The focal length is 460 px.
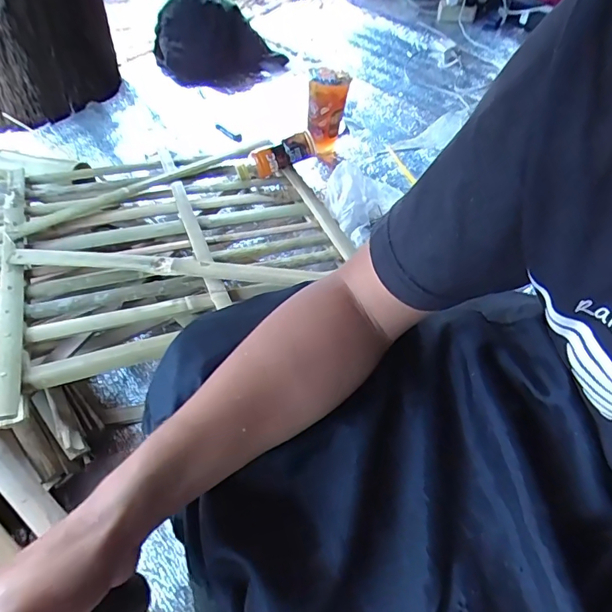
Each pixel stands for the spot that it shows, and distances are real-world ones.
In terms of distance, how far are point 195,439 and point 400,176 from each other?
730 millimetres

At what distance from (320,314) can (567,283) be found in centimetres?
16.7

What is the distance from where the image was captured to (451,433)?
1.222 ft

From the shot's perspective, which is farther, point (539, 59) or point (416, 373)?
point (416, 373)

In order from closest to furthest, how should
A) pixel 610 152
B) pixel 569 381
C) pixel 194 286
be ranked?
pixel 610 152 < pixel 569 381 < pixel 194 286

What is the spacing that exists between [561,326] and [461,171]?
121 mm

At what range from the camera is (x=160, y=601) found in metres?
0.469

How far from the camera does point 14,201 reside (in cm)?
69.6

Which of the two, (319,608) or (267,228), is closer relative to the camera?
(319,608)

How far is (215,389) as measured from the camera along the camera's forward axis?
1.028 feet

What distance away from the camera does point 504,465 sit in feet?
1.079

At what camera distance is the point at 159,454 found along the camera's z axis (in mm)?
279

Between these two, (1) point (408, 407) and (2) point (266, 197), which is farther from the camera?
(2) point (266, 197)

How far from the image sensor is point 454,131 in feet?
3.280

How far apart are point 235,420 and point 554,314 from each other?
0.216 m

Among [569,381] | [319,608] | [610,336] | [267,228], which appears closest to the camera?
[610,336]

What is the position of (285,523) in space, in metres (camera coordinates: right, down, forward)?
(-0.015, 0.154, 0.328)

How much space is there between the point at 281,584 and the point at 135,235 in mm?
543

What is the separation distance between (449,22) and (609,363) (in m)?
1.392

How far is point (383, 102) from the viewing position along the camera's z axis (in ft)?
3.566

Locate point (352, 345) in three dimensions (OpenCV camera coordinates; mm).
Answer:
(37, 32, 370)

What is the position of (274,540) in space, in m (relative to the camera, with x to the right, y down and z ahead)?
(-0.022, 0.163, 0.321)

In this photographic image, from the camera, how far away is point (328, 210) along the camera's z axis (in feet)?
2.666
